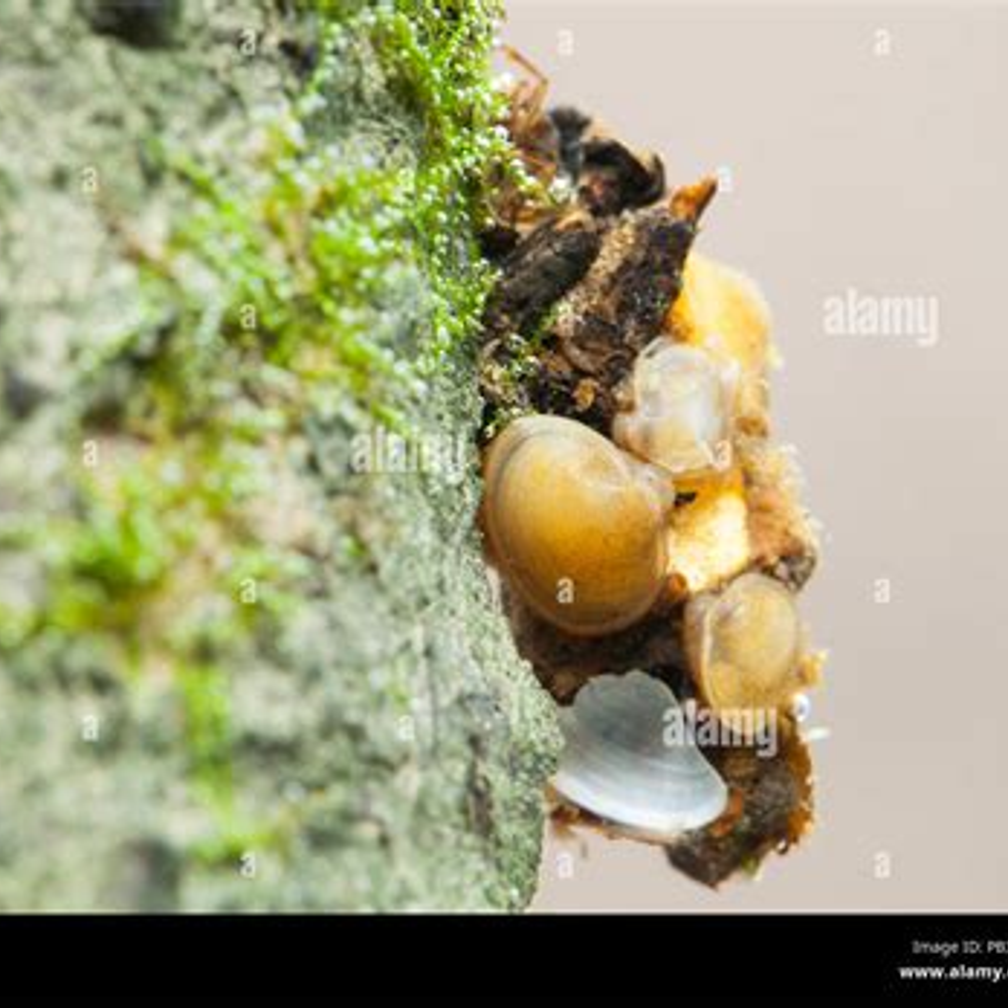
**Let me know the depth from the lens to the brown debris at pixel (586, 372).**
~45 mm

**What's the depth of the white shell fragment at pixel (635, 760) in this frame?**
~46 mm

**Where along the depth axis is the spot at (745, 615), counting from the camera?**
~45 mm

